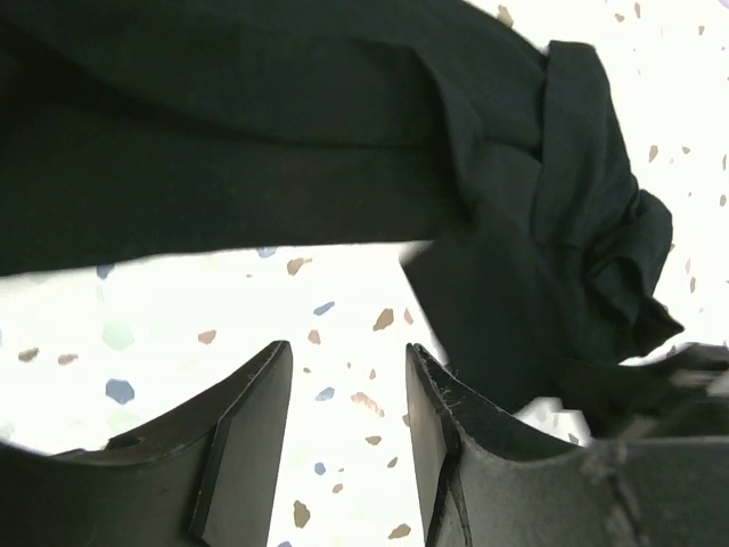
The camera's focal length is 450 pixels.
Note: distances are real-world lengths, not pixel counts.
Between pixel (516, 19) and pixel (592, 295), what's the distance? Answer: ~24.1 centimeters
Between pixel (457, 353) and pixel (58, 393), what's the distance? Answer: ~25.3 centimeters
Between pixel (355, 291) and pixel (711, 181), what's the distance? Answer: ~45.5 centimeters
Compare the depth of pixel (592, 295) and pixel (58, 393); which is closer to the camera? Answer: pixel (58, 393)
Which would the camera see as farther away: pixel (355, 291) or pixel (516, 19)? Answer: pixel (516, 19)
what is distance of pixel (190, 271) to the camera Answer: ~25.4 centimeters
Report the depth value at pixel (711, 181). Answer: ~49.5 centimeters
